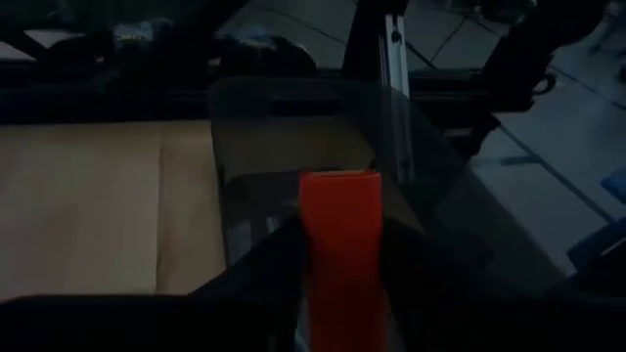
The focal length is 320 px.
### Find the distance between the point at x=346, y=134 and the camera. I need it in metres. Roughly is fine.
0.26 meters

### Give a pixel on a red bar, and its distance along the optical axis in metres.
x=340, y=225, 0.09 meters

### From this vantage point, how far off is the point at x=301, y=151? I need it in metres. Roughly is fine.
0.24 meters

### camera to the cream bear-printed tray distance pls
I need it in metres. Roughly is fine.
The camera can't see the cream bear-printed tray from here.

